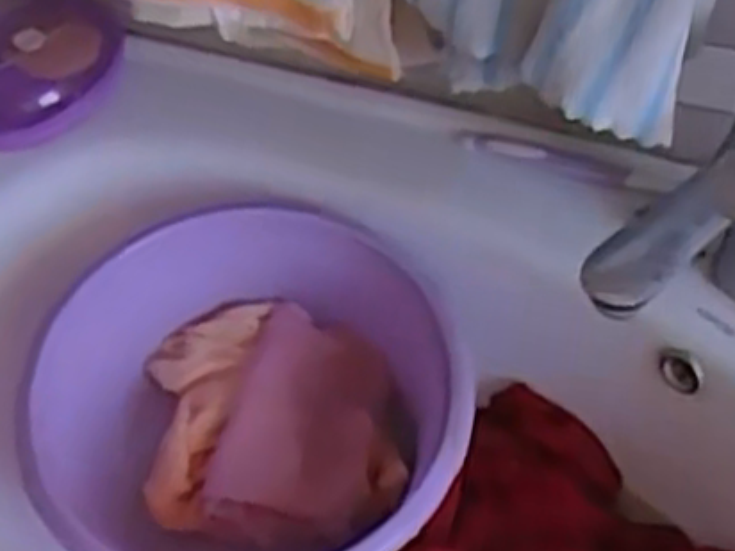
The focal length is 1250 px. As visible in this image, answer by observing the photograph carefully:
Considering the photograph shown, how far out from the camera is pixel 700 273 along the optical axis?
2.320 ft

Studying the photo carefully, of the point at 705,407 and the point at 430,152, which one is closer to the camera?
the point at 705,407

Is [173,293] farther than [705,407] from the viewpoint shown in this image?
Yes

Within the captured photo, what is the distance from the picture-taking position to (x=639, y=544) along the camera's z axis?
743 millimetres

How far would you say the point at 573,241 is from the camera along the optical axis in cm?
72.5

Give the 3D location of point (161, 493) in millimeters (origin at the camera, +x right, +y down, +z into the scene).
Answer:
(-124, 131, 774)

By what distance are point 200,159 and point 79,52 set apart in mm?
109

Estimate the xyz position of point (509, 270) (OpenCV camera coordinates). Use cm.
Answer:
(8.5, -0.3, 74.9)

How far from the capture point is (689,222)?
1.953 ft

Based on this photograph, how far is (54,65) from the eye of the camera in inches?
32.84

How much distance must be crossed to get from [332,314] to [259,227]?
0.072 metres

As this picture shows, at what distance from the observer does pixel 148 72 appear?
876 millimetres

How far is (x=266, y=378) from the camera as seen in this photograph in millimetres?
807

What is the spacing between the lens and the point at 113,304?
809 millimetres

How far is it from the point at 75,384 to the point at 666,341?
1.216 feet

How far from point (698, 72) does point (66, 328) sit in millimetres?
415

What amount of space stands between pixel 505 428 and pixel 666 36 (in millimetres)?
317

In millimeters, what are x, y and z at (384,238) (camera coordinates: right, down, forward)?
(10, -23, 765)

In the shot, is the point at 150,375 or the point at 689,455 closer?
the point at 689,455

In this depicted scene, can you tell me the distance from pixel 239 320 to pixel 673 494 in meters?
0.293

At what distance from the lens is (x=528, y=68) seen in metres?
0.587
